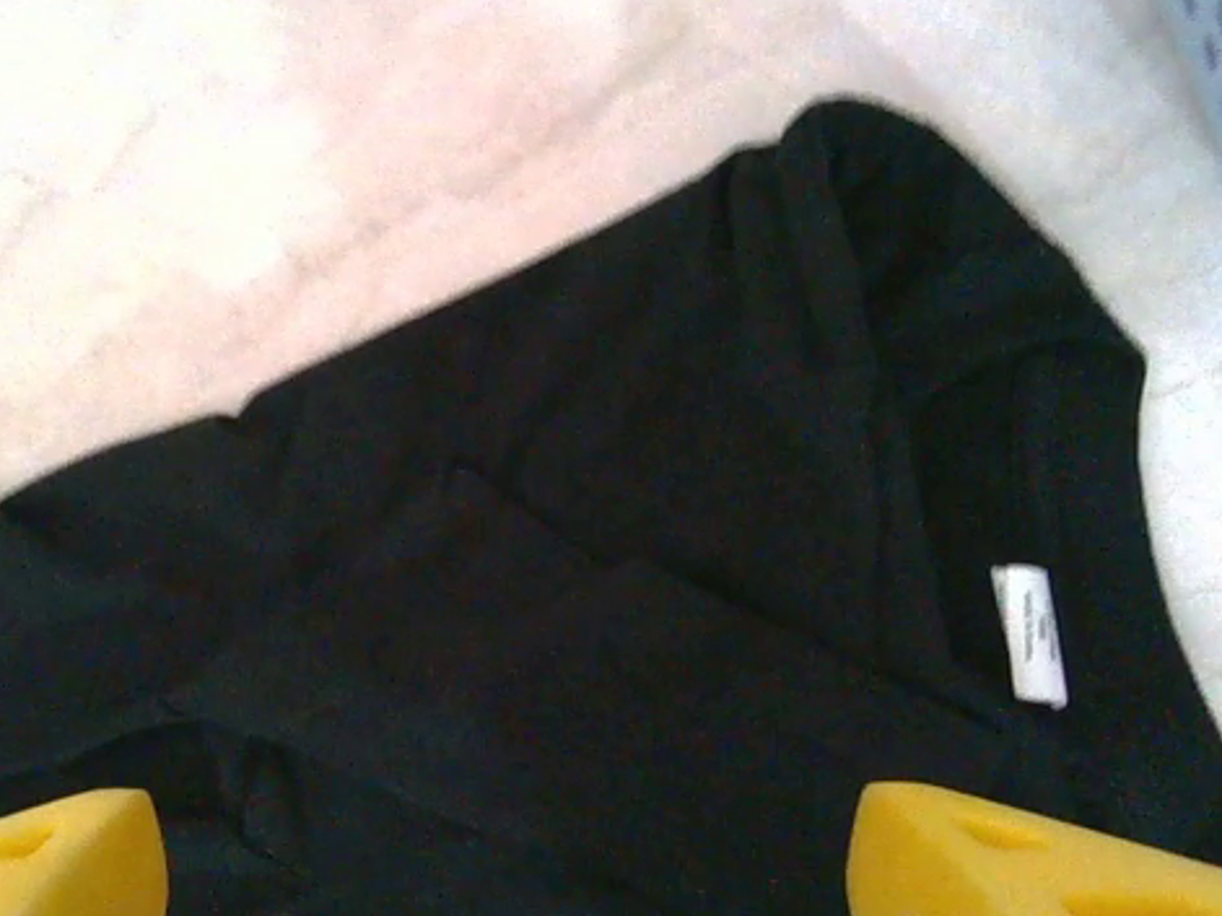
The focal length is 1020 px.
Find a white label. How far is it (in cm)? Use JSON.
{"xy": [1028, 634], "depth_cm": 24.5}
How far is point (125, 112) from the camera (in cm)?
41.1
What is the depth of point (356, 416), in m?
0.332
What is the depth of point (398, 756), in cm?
30.1
